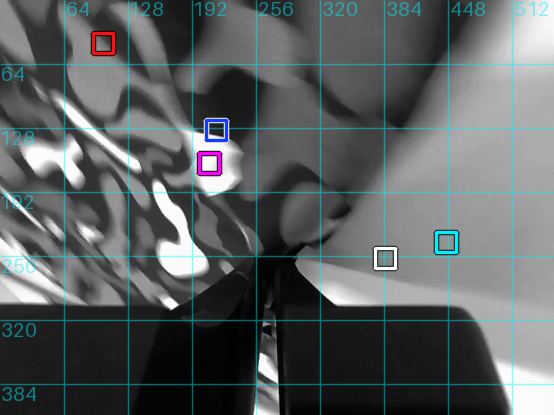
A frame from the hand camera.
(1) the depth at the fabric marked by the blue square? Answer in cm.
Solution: approximately 12.1 cm
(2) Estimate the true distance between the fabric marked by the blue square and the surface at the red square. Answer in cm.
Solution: approximately 5.3 cm
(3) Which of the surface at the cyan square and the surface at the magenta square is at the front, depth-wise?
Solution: the surface at the cyan square
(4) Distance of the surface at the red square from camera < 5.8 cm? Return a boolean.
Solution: false
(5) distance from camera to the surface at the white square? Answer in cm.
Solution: approximately 12.2 cm
